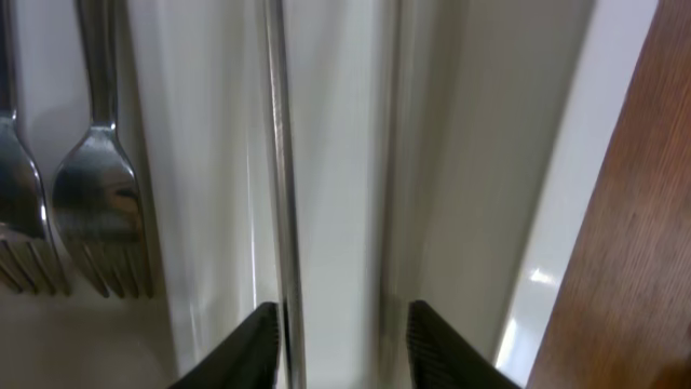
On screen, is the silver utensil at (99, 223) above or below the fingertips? The silver utensil at (99, 223) appears above the fingertips in the picture.
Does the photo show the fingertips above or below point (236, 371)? The fingertips appear above point (236, 371) in the photo.
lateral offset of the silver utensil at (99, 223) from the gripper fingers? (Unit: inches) Probably 3.4 inches to the left.
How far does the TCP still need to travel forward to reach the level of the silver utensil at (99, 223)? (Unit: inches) 1.4 inches more.
